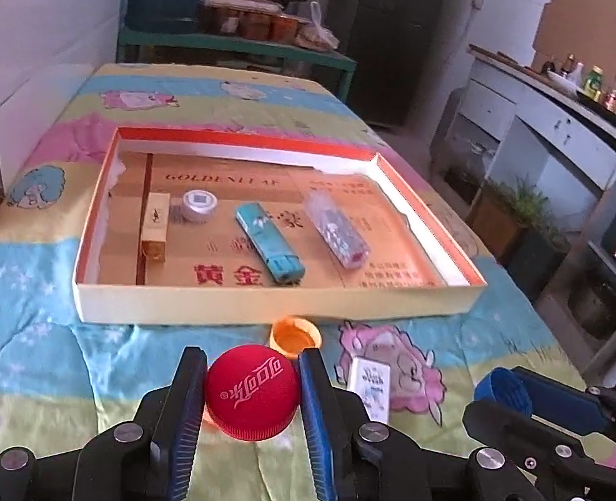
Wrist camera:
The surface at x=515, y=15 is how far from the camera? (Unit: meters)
1.699 m

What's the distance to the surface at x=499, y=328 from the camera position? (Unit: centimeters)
31.0 cm

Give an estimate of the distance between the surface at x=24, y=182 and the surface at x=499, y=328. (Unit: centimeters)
45.2 cm

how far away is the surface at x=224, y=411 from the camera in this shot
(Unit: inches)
4.1 in

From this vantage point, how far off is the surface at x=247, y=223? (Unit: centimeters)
29.9 cm

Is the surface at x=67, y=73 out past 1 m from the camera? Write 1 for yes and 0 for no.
0

